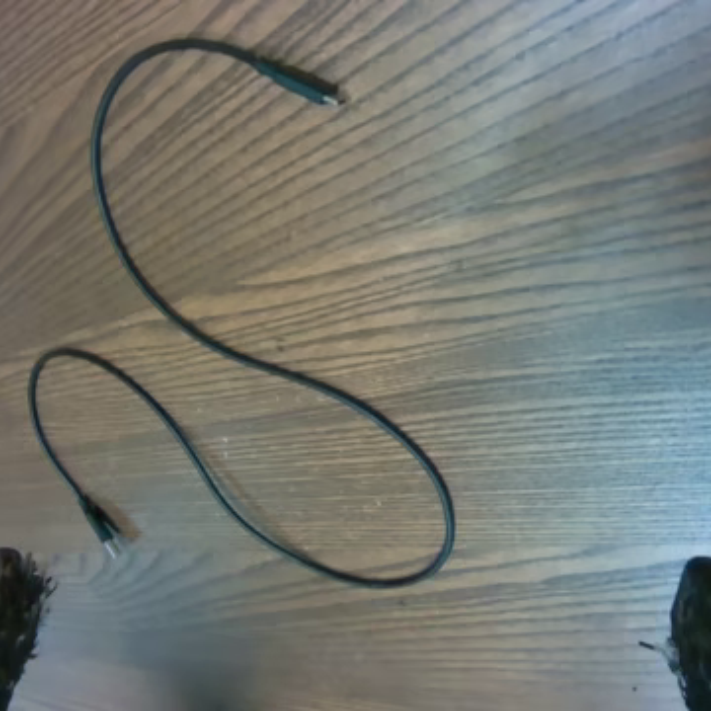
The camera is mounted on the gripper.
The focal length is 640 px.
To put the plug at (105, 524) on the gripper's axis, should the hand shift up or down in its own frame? Down.
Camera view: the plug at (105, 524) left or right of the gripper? left
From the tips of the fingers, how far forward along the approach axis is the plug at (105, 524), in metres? Approx. 0.296 metres.
